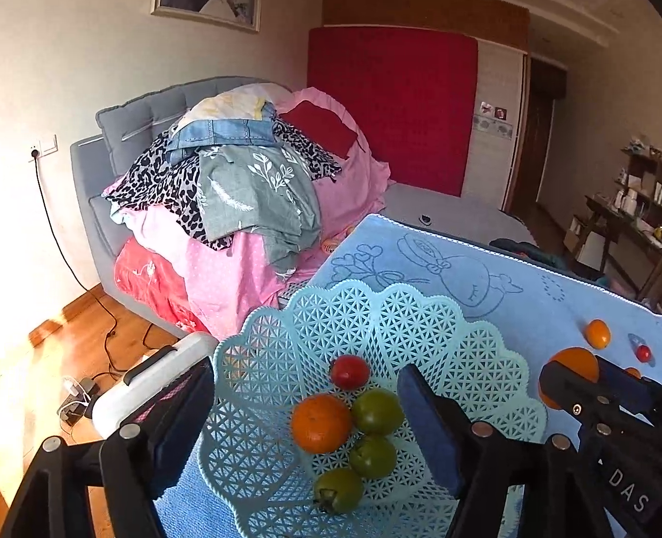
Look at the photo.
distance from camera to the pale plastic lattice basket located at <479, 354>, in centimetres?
20.6 centimetres
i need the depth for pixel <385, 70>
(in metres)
2.527 metres
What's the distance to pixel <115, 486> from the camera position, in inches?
1.6 inches
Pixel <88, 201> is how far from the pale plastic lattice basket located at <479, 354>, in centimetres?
151.5 centimetres
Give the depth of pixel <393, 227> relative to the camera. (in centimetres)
49.3 centimetres
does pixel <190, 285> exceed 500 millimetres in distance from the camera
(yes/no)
yes
